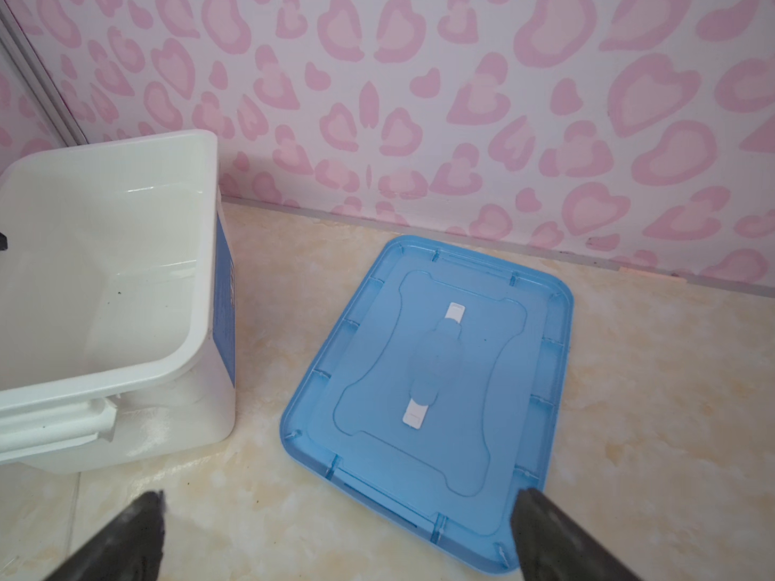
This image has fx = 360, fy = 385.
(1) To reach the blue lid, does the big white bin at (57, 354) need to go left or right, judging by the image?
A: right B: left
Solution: A
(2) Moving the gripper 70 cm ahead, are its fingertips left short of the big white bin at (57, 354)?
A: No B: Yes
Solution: A
